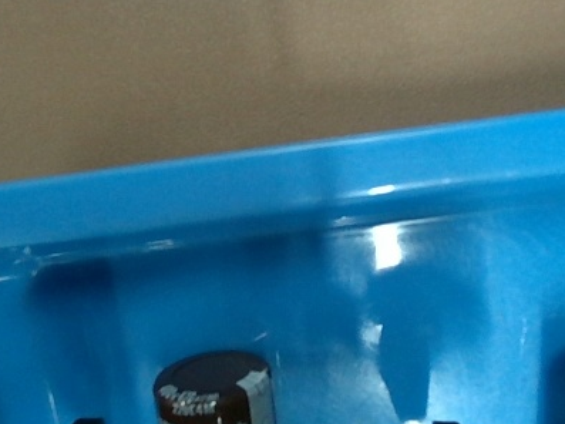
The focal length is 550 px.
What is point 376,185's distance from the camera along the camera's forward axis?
11.6cm

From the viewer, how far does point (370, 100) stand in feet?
0.474

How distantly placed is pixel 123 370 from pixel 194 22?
0.316 feet

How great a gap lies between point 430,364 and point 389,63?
0.274 ft

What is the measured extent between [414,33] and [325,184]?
0.174 ft

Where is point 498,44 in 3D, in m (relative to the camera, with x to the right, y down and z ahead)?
(0.056, -0.043, 0.142)

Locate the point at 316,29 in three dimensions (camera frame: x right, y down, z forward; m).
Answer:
(0.009, -0.046, 0.142)

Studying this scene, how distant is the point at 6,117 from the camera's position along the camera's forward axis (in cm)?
14.7

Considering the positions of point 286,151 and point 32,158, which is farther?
point 32,158

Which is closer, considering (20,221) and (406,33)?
(20,221)

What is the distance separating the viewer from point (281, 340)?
0.502 ft

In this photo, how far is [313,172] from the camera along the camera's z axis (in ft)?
0.381

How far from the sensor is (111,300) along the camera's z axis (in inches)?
5.98

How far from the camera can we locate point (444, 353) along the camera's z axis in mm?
153

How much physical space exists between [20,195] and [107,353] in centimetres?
5.7

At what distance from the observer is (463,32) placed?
0.141m

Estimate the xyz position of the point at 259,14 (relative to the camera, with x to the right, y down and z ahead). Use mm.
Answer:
(-6, -49, 142)

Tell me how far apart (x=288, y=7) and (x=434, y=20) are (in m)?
0.037

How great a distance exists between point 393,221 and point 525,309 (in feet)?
0.150

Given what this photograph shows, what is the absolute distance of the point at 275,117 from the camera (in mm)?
146

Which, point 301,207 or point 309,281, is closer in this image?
point 301,207
